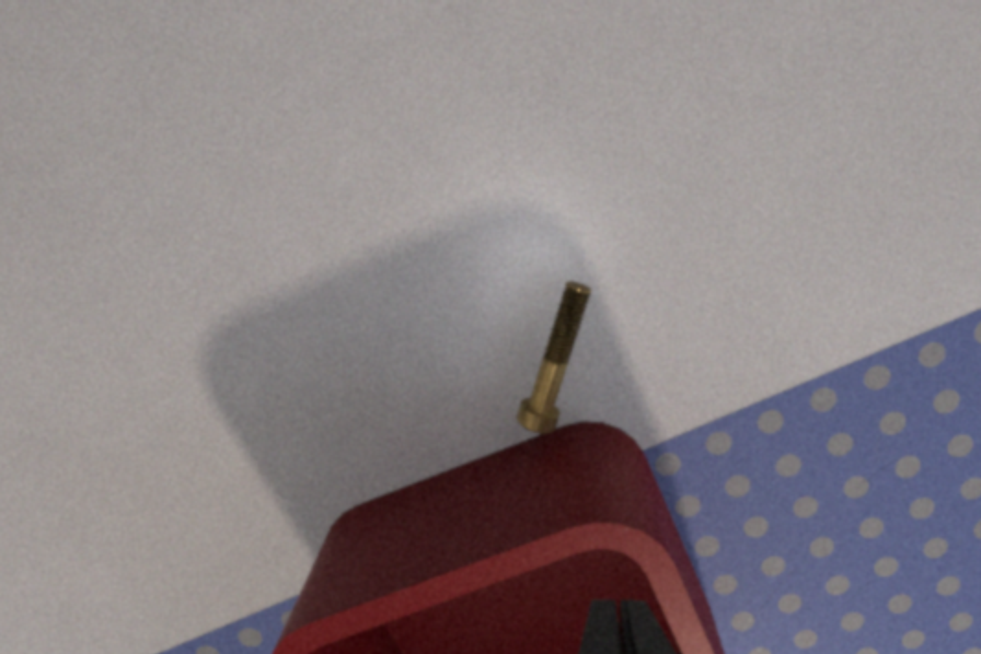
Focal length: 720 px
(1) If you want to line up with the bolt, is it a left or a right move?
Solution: left
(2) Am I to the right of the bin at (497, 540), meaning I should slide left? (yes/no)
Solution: yes
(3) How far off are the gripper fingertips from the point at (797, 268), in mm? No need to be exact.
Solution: 130
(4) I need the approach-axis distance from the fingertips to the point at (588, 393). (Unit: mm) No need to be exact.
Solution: 110
